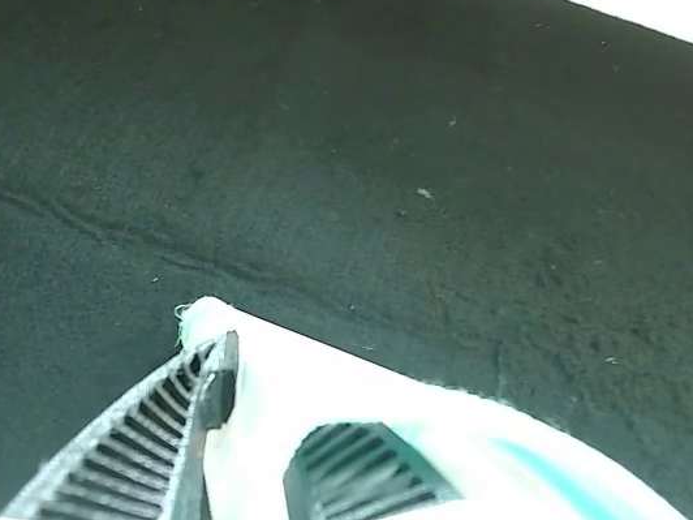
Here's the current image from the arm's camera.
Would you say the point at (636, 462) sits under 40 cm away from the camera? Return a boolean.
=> True
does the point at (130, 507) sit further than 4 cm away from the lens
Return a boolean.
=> True
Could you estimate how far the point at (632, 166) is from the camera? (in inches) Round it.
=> About 11 in
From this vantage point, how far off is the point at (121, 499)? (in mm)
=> About 82 mm
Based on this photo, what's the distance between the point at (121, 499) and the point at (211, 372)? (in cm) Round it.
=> About 4 cm
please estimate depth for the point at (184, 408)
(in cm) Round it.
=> About 10 cm
